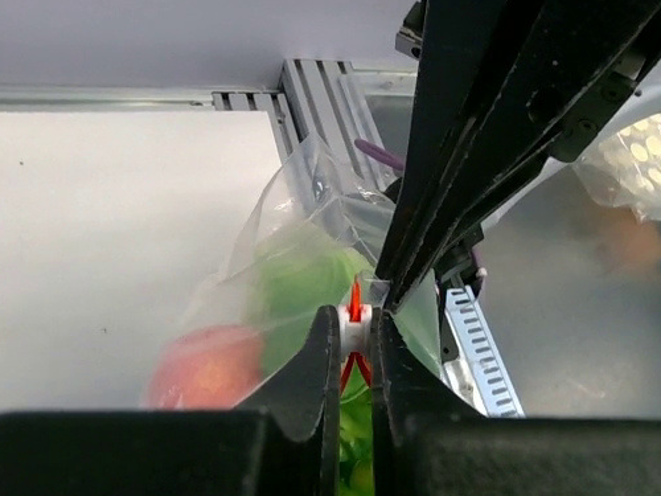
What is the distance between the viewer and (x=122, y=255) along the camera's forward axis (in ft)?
1.55

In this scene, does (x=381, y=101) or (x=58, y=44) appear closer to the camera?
(x=58, y=44)

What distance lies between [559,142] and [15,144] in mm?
502

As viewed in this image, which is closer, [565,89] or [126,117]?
[565,89]

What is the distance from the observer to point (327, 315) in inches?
5.39

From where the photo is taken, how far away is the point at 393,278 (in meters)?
0.16

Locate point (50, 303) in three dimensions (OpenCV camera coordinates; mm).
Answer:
(-228, 46, 436)

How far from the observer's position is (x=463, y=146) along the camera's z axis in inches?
5.47

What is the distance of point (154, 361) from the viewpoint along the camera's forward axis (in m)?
0.43

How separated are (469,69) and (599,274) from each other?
0.59 meters

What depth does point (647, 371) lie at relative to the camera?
0.57m

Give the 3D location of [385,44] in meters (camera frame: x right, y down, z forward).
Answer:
(0.073, -0.268, 0.679)

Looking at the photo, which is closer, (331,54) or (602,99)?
(602,99)

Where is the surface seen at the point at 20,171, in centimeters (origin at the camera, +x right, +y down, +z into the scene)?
(-28.2, -7.0, 48.9)

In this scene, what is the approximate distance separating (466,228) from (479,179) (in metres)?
0.04

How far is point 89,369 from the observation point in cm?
41.8

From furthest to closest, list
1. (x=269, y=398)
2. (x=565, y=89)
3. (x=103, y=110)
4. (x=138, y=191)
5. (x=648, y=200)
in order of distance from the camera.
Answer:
(x=648, y=200), (x=103, y=110), (x=138, y=191), (x=565, y=89), (x=269, y=398)

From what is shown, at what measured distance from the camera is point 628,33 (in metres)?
0.10

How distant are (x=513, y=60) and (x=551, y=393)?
478 mm

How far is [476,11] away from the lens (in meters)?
0.12

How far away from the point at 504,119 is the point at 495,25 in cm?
2.3

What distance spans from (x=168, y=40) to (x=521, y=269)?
1.565ft

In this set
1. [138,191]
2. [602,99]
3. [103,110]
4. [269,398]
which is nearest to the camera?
[269,398]
